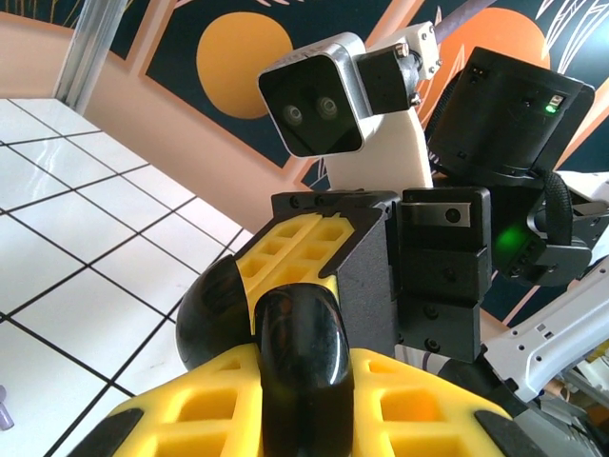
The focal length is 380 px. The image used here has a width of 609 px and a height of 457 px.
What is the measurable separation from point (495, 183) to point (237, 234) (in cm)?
49.6

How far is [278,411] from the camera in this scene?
69 mm

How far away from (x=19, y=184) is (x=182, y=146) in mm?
324

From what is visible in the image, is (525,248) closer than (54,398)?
Yes

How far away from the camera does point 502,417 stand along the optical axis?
6.2cm

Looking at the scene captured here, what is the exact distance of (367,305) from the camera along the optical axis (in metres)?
0.130

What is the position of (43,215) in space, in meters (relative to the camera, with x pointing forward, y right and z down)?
(0.418, -0.291, -0.017)

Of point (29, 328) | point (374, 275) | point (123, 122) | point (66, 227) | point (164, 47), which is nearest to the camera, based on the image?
point (374, 275)

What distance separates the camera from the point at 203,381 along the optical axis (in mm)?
73

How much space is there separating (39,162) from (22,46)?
22.7 centimetres

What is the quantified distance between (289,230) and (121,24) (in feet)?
2.334

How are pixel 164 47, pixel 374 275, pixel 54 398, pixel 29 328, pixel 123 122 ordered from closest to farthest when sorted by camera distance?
pixel 374 275, pixel 54 398, pixel 29 328, pixel 164 47, pixel 123 122

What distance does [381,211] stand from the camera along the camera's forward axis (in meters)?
0.139

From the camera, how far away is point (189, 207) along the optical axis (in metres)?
0.626

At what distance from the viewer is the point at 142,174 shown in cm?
61.8

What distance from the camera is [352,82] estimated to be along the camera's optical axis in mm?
142

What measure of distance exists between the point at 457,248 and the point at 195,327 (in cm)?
10.5

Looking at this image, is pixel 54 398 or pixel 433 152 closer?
pixel 433 152

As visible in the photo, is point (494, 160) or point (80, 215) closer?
point (494, 160)

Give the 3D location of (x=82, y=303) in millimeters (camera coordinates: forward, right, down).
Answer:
(359, -212, 70)

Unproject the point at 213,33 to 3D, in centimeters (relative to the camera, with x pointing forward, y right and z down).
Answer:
(65.3, -15.6, -34.4)

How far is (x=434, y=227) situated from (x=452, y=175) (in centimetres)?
7.5

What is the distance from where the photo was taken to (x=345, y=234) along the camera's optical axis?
13.3 cm
